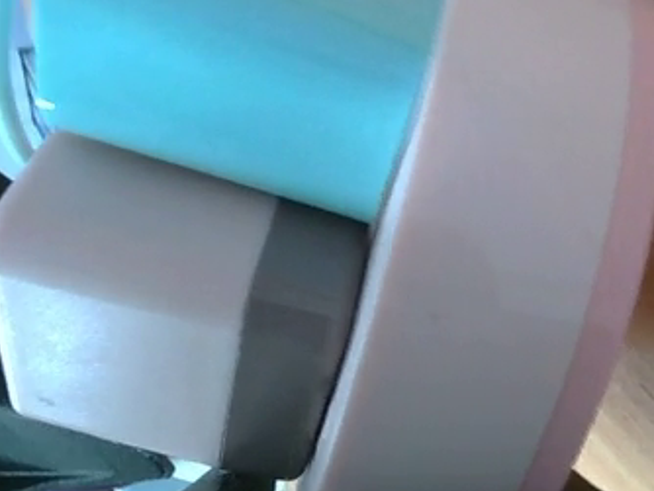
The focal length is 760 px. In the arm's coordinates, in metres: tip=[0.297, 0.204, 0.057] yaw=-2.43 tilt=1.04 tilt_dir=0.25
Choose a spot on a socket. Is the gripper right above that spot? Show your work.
Socket: at (506, 257)
Spot straight below the gripper: (566, 388)
Gap right in the picture ≈ 0.049 m (as if seen from straight overhead; perspective puts the point's pixel left of the landing spot)
Gap up in the picture ≈ 0.058 m
Picture right, in the arm's axes = (cos(yaw), sin(yaw)) = (cos(-2.43), sin(-2.43)) = (-0.757, -0.653)
Picture up, in the arm's axes = (-sin(yaw), cos(yaw)) = (0.653, -0.757)
Move = gap right × picture right + gap up × picture up = 0.049 × (-0.757, -0.653) + 0.058 × (0.653, -0.757) = (0.001, -0.076) m
Target = tip + move = (0.297, 0.204) + (0.001, -0.076) = (0.298, 0.128) m
Length of the move = √(0.001² + (-0.076)²) = 0.076 m
Lined up (within 0.02 m)? 0.076 ≥ 0.02, so no
